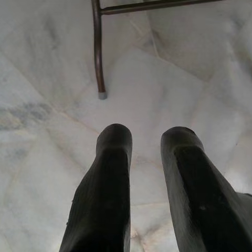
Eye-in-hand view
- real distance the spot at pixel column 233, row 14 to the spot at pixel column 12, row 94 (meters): 0.72
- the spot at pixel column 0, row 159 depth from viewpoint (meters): 0.68
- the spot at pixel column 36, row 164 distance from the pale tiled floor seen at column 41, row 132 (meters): 0.10
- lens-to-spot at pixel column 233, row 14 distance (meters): 0.62
